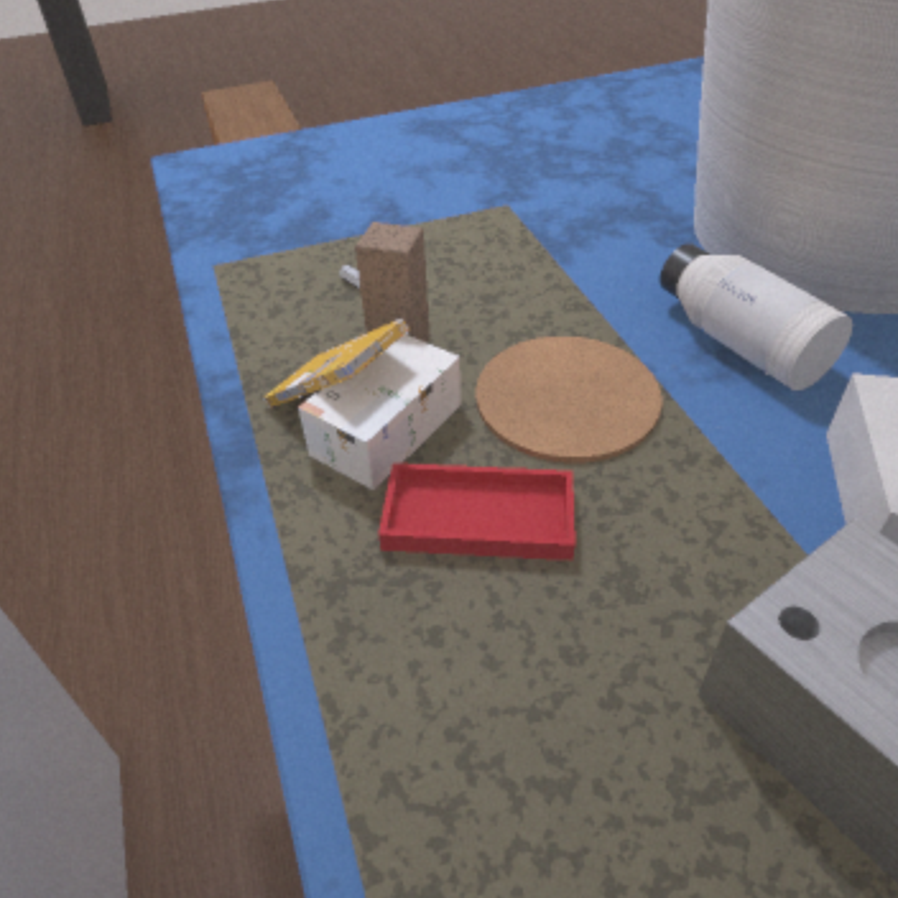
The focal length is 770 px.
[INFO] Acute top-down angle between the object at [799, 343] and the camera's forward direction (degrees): 31°
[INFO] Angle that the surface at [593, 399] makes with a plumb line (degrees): 90°
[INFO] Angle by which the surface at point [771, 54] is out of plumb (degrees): 6°
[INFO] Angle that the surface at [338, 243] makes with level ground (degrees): 3°
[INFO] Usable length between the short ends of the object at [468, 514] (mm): 77 mm
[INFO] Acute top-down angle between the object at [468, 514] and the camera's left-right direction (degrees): 5°
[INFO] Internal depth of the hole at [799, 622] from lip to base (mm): 11 mm
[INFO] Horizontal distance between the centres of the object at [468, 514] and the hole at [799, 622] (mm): 134 mm
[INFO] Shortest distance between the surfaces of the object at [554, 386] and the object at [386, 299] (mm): 37 mm
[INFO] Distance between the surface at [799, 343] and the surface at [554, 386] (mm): 121 mm
